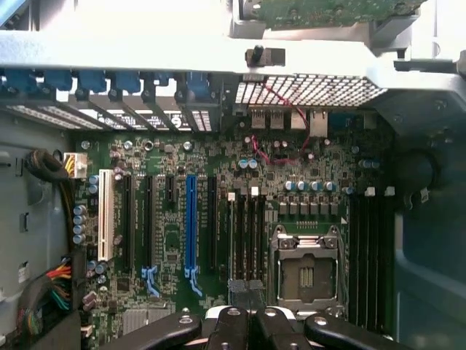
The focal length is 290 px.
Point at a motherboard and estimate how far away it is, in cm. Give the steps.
Location: (190, 222)
Edge pixels: (74, 241), (348, 208)
Size in the image = sqrt((348 - 74)**2 + (241 - 208)**2) = 276 px
Actual size ~ 27.5 cm
Distance from the camera = focal length * actual size / size in the image = 290 * 27.5 / 276 = 28.9 cm
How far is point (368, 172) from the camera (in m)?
0.297
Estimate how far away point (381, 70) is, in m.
0.156
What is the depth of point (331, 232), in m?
0.294
